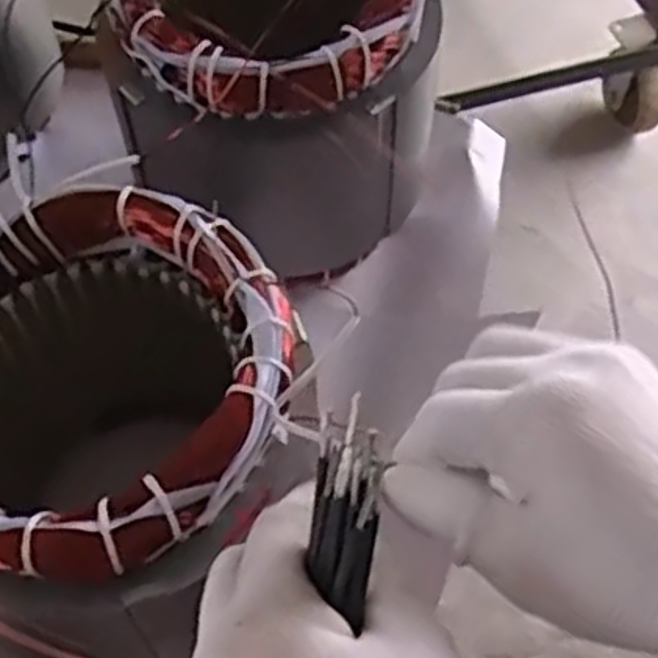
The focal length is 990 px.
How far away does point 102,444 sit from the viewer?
499 mm

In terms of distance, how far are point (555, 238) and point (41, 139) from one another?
119.9cm

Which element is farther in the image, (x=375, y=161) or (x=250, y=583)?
(x=375, y=161)

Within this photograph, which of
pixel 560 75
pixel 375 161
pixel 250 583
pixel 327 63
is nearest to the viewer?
pixel 250 583

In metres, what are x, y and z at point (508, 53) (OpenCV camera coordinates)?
(0.322, -0.494, 1.771)

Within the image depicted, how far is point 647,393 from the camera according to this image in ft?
0.922

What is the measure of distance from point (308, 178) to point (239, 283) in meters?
0.149

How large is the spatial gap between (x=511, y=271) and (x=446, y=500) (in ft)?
4.563

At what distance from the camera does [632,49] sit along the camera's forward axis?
161.2 cm

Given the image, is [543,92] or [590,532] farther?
[543,92]

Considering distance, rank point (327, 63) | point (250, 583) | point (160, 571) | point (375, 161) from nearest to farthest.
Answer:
point (250, 583), point (160, 571), point (327, 63), point (375, 161)

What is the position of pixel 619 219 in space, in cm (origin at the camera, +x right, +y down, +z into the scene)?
(49.2, -18.6, 168.4)

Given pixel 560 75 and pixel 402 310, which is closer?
pixel 402 310

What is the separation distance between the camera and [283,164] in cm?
46.6

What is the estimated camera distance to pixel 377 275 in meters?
0.531

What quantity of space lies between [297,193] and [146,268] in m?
0.126

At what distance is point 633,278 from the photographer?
1652 mm

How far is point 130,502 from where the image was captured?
0.973 feet

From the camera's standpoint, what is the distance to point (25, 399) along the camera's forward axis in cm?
49.3

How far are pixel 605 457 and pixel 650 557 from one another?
29 mm

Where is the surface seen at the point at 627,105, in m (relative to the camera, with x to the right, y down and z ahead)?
(0.510, -0.383, 1.695)

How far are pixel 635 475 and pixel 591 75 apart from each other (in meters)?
1.546

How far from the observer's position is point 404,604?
26.4 centimetres
